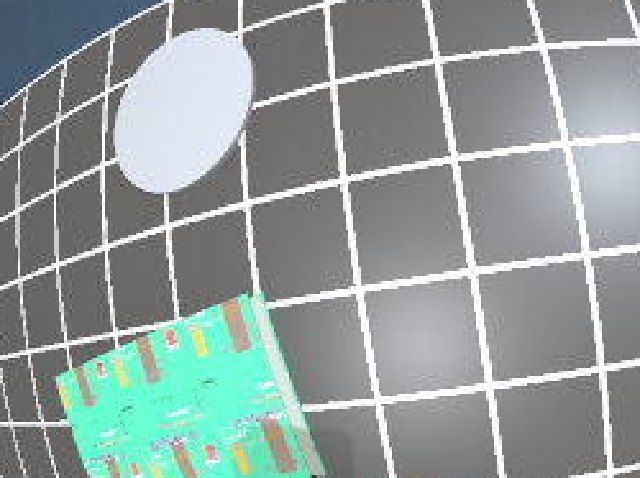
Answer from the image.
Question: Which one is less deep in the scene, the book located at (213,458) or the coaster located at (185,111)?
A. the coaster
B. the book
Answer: B

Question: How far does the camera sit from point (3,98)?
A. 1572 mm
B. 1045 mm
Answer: A

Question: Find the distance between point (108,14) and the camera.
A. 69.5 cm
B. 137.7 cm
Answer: B

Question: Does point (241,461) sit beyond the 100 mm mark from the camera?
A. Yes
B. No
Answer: A

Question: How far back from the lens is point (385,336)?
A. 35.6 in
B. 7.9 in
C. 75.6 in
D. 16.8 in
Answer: B

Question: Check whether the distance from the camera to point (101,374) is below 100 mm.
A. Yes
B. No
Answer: B

